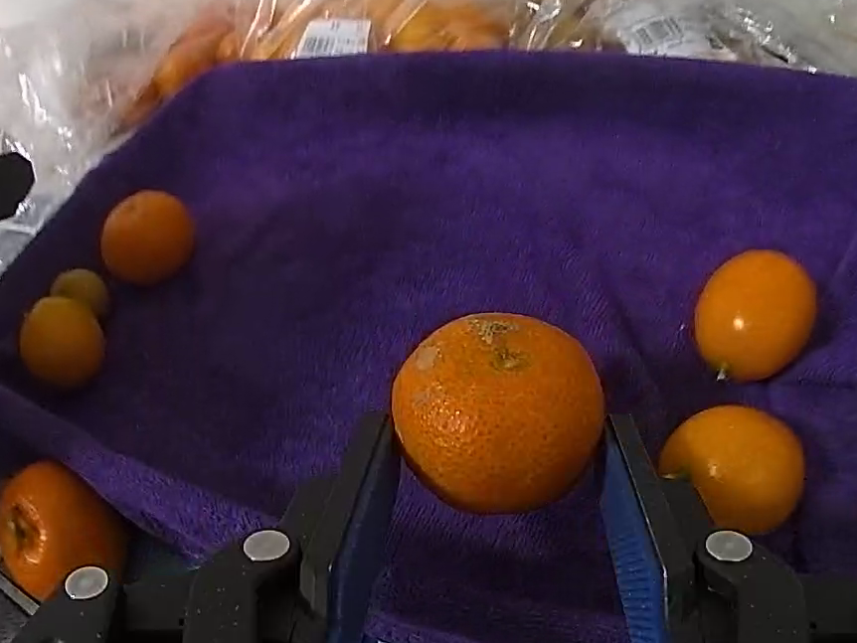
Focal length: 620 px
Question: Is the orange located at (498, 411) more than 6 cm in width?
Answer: no

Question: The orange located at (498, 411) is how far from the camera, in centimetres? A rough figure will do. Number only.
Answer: 10

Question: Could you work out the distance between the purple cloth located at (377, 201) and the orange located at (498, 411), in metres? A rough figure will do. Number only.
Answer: 0.15

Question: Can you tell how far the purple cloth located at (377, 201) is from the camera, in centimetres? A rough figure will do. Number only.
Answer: 24

